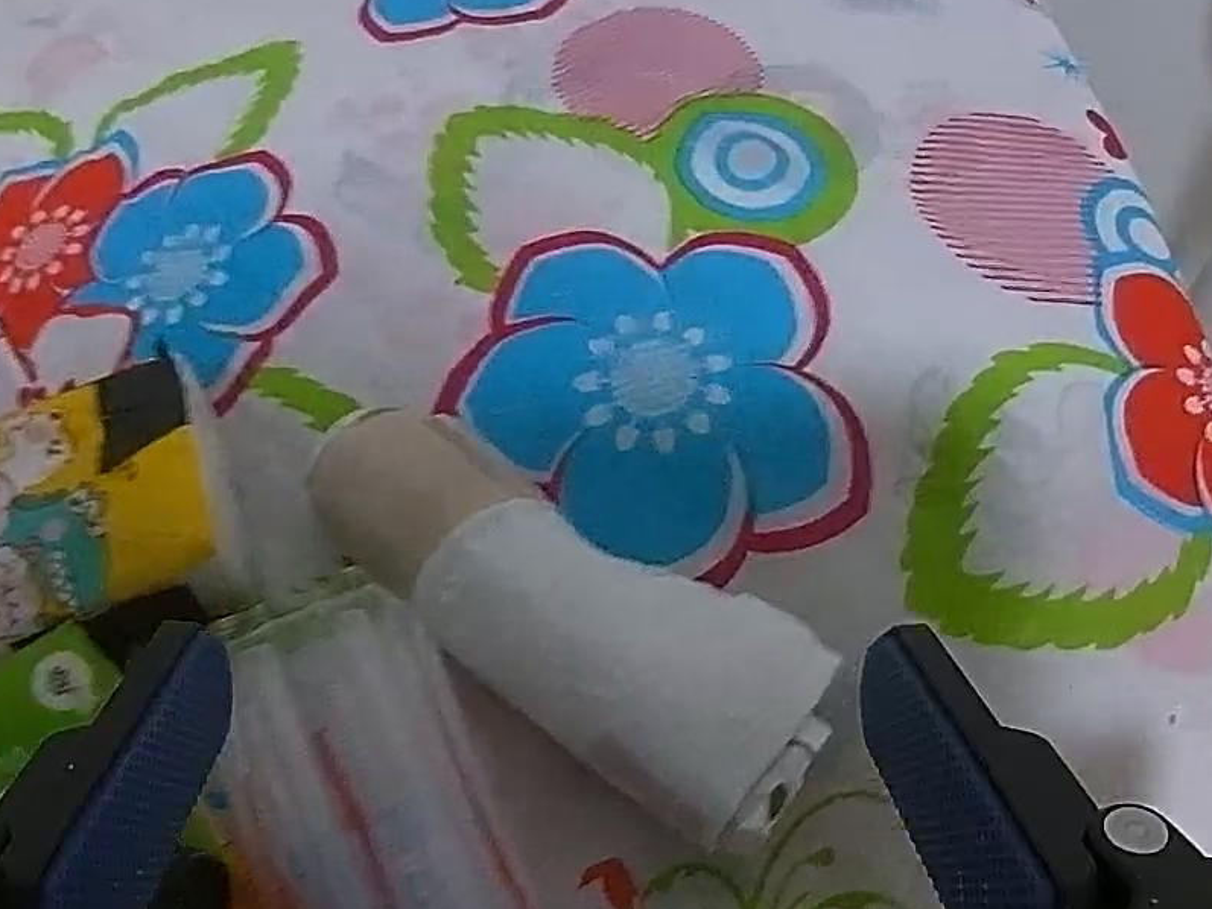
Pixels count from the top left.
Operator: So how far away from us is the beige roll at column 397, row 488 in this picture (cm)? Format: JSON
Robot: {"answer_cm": 14.8}
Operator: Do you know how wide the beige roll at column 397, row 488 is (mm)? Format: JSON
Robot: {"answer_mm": 29}
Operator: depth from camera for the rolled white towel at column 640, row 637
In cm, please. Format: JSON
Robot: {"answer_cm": 12.8}
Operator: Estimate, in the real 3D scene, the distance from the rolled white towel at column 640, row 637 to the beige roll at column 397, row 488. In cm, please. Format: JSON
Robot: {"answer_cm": 4.6}
